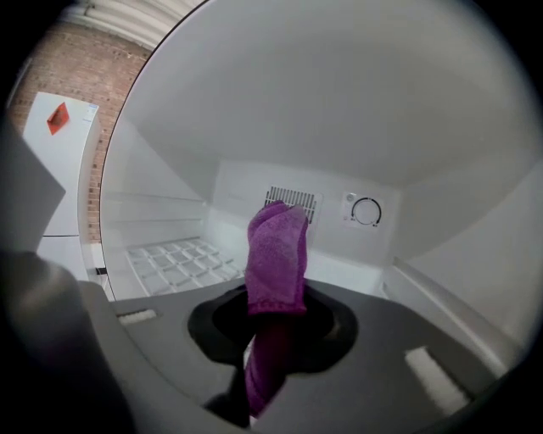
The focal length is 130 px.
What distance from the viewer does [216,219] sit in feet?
0.847

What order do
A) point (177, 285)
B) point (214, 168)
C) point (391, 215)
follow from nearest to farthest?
point (177, 285)
point (391, 215)
point (214, 168)

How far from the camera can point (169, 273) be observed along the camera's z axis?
0.400 feet

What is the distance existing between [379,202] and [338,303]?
15.3 cm

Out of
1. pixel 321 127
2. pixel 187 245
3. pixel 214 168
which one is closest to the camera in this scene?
pixel 321 127

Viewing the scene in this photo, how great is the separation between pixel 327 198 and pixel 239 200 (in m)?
0.152

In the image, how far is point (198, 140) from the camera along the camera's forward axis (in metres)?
0.145

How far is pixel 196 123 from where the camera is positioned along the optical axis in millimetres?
102

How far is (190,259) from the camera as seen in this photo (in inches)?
6.53

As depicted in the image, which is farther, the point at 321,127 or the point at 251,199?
the point at 251,199

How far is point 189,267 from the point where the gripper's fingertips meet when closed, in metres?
0.116

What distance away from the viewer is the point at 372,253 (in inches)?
5.89

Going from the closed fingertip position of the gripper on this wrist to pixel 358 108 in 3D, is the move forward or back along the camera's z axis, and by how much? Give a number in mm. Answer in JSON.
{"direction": "back", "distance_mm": 56}

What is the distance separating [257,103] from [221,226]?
0.228m

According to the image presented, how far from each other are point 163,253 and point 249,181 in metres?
0.183

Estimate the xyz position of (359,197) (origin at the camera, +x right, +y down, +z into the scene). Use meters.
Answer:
(0.116, -0.025, 0.158)

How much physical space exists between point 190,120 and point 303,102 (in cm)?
11.1

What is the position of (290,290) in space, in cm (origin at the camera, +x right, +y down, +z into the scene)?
(1.0, 4.6, 7.3)

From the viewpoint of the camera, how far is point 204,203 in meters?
0.253

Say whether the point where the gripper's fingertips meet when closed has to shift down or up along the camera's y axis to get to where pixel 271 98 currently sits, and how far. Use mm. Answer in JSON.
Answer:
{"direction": "up", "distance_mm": 125}

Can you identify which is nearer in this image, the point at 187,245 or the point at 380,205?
the point at 380,205

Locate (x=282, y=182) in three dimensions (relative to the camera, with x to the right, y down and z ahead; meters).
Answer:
(0.012, -0.053, 0.203)

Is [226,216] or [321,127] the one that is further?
[226,216]

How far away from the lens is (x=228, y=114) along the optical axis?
85mm

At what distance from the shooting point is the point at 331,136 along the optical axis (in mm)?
87

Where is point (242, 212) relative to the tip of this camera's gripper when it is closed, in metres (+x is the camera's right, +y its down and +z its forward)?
(-0.053, -0.059, 0.127)

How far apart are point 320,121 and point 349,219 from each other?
136mm
